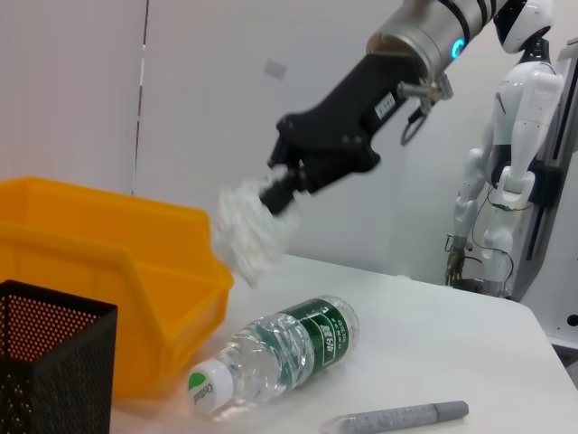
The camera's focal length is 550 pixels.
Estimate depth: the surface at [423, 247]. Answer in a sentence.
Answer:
That's 2.41 metres.
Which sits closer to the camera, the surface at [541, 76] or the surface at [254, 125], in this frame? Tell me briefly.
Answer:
The surface at [254, 125], by the look of it.
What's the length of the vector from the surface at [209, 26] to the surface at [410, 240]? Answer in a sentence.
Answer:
It comes to 1.81 metres.
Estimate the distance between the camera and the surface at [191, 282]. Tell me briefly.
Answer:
Maybe 0.49 metres.
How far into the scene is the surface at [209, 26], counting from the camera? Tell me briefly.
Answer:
Close to 0.78 metres.
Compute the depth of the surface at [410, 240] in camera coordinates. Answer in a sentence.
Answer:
The depth is 2.42 metres.
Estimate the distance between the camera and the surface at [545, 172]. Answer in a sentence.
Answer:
The camera is 1.80 metres from the surface at [545, 172].
